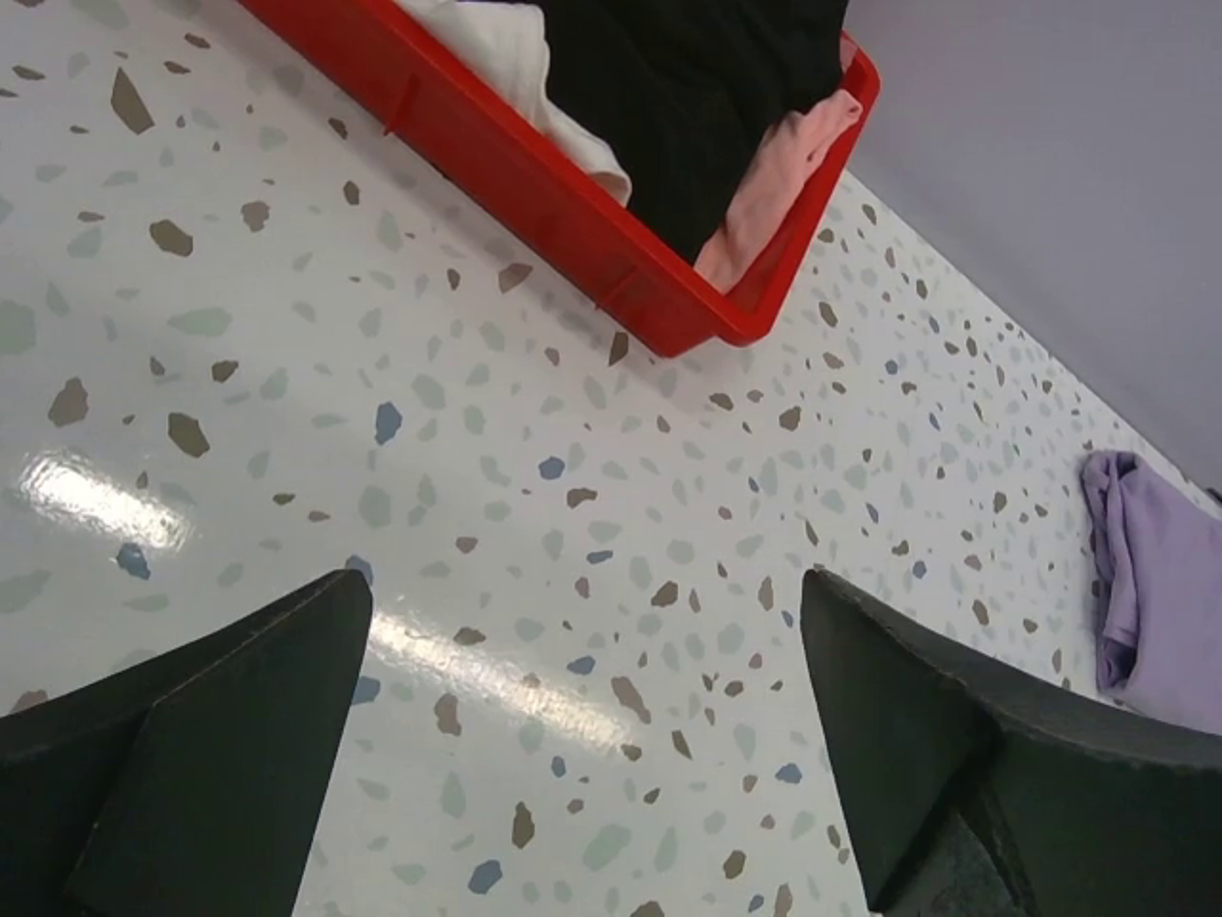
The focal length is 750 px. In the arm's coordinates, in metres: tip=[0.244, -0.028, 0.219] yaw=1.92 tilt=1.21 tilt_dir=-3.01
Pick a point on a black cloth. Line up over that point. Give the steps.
Black cloth: at (680, 81)
Going straight down, the gripper lands at: (357, 650)
Gap right in the image ≈ 0.117 m
Gap up in the image ≈ 0.295 m
Image right, in the arm's axes = (cos(yaw), sin(yaw)) = (cos(1.92), sin(1.92)) = (-0.342, 0.940)
Image up, in the arm's axes = (-sin(yaw), cos(yaw)) = (-0.940, -0.342)
Move = gap right * image right + gap up * image up = 0.117 * (-0.342, 0.940) + 0.295 * (-0.940, -0.342) = (-0.317, 0.009) m
Goal = tip + move = (0.244, -0.028) + (-0.317, 0.009) = (-0.073, -0.019) m
Distance to move = sqrt((-0.317)^2 + 0.009^2) = 0.317 m
Lined up before moving (within 0.02 m)? 0.317 >= 0.02, so no
